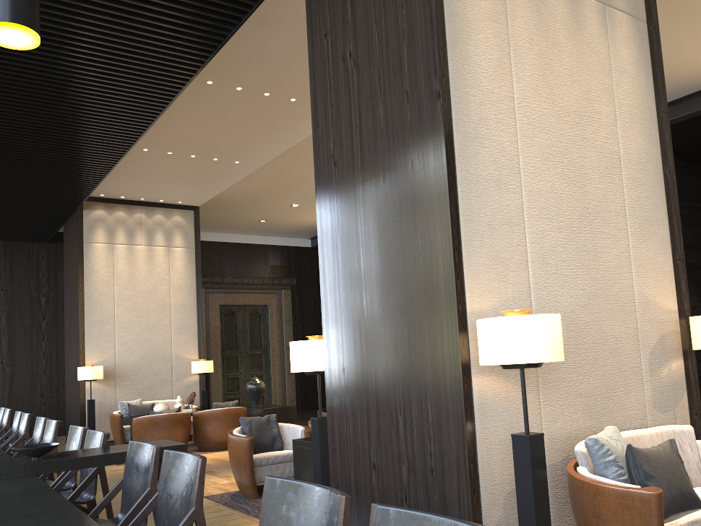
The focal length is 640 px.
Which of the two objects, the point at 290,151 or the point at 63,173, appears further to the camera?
the point at 290,151

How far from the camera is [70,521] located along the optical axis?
205 centimetres

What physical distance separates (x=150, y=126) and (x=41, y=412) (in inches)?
315

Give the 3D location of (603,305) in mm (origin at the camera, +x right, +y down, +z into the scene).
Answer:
(1500, 255, 3763)

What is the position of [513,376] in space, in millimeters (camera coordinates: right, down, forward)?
(838, 585, 3253)

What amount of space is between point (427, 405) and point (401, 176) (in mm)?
1225

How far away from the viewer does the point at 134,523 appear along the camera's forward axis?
268 centimetres

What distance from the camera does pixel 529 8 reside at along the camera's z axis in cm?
379

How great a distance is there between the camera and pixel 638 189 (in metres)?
4.15

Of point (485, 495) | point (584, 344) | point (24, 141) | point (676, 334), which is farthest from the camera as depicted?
point (24, 141)

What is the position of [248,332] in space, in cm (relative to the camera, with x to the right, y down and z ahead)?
(-247, 168, 1554)

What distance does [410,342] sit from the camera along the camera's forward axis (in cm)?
336

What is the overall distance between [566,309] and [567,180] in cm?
77

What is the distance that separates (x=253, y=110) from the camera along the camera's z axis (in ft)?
25.2

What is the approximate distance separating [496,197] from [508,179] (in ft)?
0.49

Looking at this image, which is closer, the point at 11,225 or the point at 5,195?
the point at 5,195

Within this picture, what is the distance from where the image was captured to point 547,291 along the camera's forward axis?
3.50 metres

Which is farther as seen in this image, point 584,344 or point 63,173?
point 63,173

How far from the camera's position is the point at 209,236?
50.0ft

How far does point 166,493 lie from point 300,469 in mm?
2779

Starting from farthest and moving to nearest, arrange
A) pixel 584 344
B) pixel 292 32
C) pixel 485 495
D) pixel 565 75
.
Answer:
pixel 292 32, pixel 565 75, pixel 584 344, pixel 485 495

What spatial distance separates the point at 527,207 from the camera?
3519 millimetres

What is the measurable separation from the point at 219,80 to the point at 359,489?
15.6 ft
